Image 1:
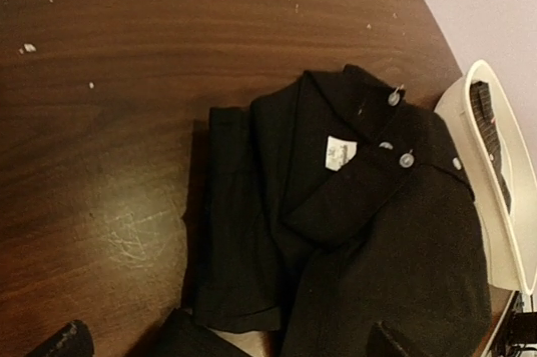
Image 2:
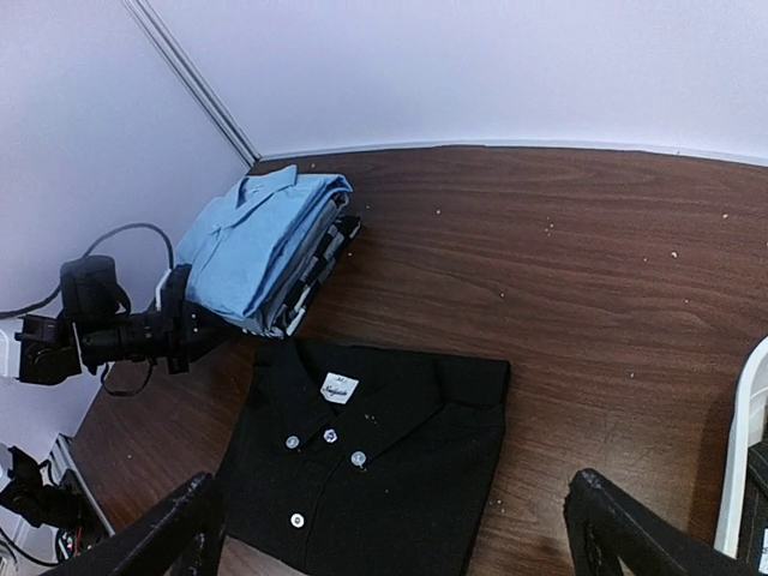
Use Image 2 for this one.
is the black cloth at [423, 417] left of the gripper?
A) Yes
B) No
B) No
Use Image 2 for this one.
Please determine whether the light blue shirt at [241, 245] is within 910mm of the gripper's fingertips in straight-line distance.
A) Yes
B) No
A) Yes
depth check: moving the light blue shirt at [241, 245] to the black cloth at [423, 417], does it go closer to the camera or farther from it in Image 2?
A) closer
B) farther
A) closer
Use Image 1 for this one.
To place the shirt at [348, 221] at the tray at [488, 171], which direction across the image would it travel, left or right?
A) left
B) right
B) right
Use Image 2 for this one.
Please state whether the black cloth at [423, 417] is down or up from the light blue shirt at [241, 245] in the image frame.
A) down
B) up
A) down
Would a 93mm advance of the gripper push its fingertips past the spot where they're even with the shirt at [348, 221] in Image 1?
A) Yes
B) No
B) No
